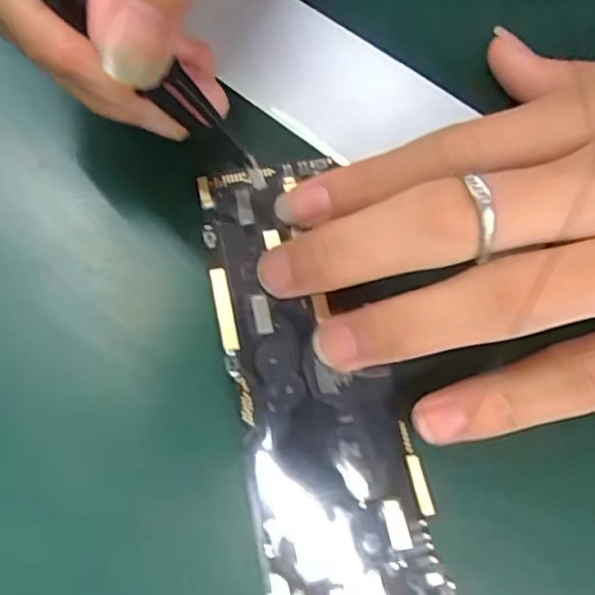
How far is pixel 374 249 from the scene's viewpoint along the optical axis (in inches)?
5.58

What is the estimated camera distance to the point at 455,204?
13.4 cm

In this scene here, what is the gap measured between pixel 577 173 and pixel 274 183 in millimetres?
81

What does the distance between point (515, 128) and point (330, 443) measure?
0.315ft

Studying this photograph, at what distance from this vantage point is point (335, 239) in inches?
5.76

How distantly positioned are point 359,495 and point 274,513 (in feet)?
0.07

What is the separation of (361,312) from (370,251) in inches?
0.82

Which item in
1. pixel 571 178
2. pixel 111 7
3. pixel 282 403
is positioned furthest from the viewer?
pixel 282 403

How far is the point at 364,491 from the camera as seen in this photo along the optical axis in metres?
0.16

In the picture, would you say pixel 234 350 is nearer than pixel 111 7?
No

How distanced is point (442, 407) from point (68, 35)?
0.424 feet

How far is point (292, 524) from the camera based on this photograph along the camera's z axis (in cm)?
15.4

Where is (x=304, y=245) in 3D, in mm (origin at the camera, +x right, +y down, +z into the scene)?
(2, -14, 152)

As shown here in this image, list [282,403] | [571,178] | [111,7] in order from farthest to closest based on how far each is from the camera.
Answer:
[282,403] → [571,178] → [111,7]

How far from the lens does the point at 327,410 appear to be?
0.530 feet

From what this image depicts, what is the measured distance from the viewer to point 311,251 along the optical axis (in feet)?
0.49

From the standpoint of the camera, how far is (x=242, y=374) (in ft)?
0.53

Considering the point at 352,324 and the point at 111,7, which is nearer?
the point at 111,7

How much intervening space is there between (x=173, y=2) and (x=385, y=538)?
0.14 meters

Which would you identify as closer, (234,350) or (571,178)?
(571,178)

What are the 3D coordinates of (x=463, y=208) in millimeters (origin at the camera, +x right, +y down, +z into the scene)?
(37, -21, 133)

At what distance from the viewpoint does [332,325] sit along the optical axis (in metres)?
0.16

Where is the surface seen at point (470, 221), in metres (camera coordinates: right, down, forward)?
(0.039, -0.018, 0.134)
